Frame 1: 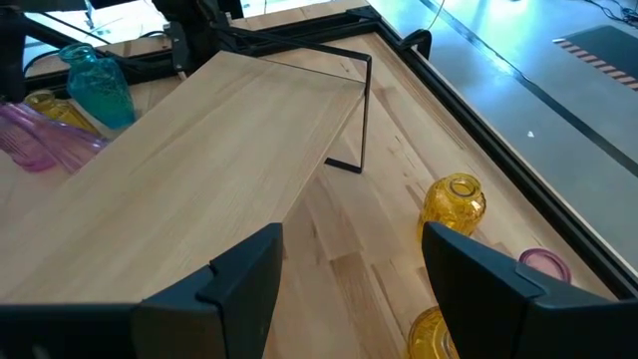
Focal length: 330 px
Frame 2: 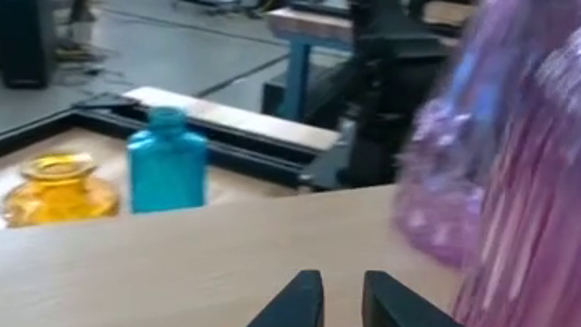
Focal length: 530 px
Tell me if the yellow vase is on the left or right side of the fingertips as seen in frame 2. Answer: Left
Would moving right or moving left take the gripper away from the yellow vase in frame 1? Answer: Left
